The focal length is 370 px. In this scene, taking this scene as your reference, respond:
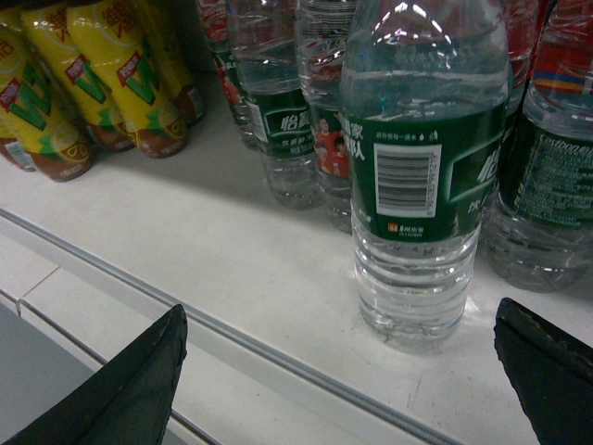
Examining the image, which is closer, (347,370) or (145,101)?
(347,370)

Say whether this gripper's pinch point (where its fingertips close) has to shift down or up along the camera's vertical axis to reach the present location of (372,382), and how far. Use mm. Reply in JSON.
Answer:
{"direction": "down", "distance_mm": 69}

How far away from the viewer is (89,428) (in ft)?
0.203

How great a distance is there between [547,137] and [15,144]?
55.6cm

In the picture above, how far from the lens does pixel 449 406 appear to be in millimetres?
205

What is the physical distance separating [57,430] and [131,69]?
393 mm

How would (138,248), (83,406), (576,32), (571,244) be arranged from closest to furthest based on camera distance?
(83,406) → (576,32) → (571,244) → (138,248)

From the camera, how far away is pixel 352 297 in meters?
0.267

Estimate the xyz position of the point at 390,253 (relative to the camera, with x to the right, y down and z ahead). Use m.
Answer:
(0.038, 0.010, 0.161)

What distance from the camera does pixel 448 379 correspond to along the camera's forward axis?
0.706 feet

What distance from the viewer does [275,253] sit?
31.1 centimetres

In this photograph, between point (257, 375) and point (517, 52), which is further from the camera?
point (257, 375)

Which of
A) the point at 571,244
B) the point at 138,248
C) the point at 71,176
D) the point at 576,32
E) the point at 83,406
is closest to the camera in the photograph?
the point at 83,406

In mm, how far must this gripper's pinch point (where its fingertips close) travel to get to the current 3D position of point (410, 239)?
62

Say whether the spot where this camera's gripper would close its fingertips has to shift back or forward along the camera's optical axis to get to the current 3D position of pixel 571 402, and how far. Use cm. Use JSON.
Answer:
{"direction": "back", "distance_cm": 2.7}

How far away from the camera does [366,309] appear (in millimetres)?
221

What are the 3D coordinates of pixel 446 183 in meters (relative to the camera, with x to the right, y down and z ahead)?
(0.050, -0.017, 0.130)

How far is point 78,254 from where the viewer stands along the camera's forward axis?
0.364 m

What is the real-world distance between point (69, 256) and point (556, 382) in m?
0.405

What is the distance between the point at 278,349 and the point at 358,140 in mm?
167

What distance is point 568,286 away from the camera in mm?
239

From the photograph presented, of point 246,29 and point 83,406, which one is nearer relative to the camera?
point 83,406

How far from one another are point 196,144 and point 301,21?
288 millimetres

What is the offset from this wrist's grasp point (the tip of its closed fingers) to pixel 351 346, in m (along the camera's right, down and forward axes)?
(0.022, 0.053, 0.139)

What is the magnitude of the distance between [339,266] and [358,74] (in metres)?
0.185

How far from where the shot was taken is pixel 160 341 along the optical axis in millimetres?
83

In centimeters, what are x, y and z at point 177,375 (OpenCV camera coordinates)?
(-3.2, 3.7, 9.4)
